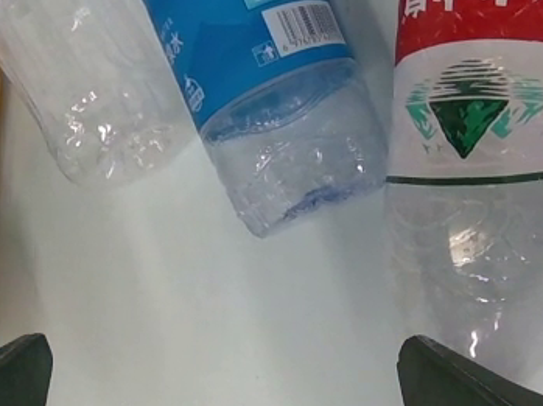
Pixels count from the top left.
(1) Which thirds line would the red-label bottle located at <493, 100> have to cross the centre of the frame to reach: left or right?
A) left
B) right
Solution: A
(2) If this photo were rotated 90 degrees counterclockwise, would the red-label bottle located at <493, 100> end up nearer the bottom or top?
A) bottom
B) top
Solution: B
